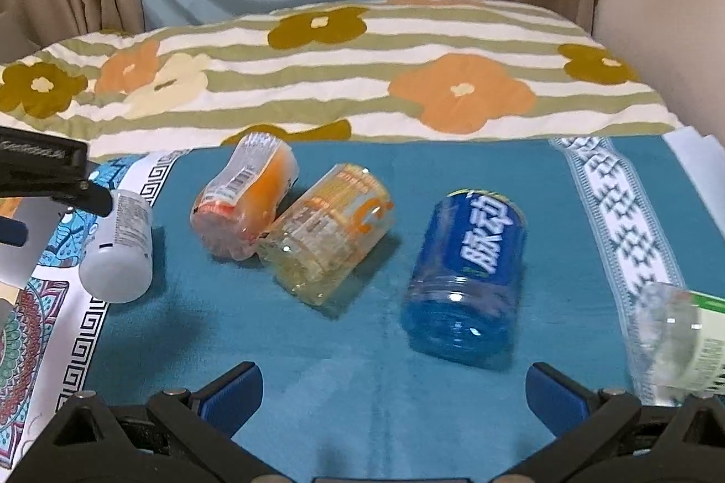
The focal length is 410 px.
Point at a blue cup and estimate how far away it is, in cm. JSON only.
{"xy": [465, 282], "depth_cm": 20.8}
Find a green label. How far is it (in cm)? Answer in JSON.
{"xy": [712, 349], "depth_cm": 17.9}
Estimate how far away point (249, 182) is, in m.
0.272
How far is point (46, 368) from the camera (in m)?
0.244
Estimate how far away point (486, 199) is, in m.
0.241
